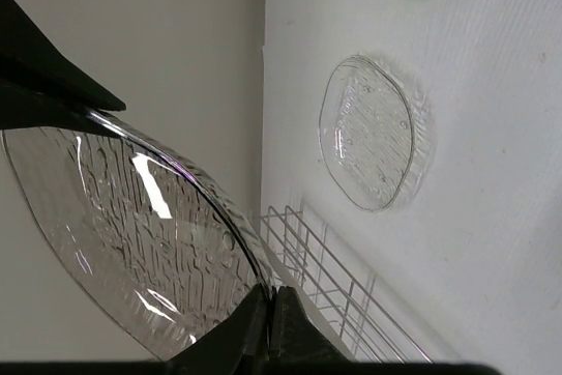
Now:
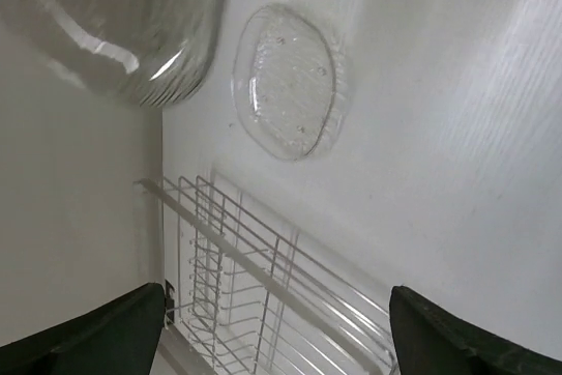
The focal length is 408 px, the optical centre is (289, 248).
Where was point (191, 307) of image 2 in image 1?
hidden
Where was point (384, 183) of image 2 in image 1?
[461, 250]
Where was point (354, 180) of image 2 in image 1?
[431, 240]
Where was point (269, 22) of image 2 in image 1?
[356, 69]
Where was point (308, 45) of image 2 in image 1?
[392, 97]
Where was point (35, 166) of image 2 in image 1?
hidden
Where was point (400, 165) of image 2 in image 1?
[478, 235]
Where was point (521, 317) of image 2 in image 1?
out of view
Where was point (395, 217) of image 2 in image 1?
[471, 287]
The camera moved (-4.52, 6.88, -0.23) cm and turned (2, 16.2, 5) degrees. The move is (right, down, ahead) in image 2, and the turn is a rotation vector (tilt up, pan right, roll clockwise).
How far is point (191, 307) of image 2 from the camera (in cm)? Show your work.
In image 1: hidden, so can't triangulate
Depth by eye ~ 78.4 cm
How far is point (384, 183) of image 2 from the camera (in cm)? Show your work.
In image 1: (461, 250)
Lens distortion: small
Without the rotation = (461, 250) rotated by (-2, -16.2, -5) degrees = (337, 255)
Disparity in y = 255 - 183 = 72 px
Pixels from centre = 255 - 248 = 7 px
Depth = (focal length * move down - pixels from centre * move ahead) / disparity = (408 * 6.88 - 7 * (-0.23)) / 72 = (2807.04 - (-1.61)) / 72 = 2808.65 / 72 = 39.0 cm
